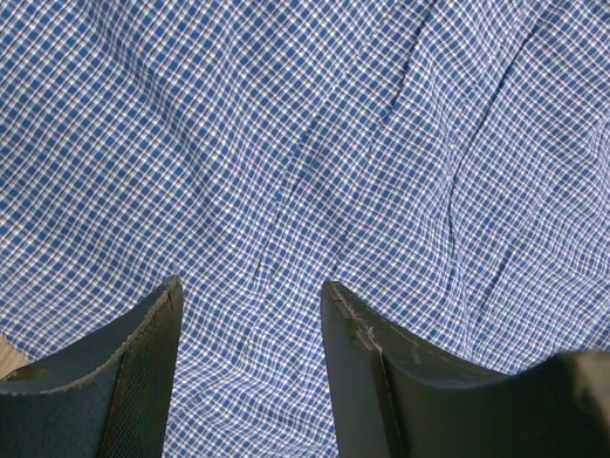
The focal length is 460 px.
Operator: How far left or right of the fingertips is the cloth seen at <403, 124>?
Robot: right 86 mm
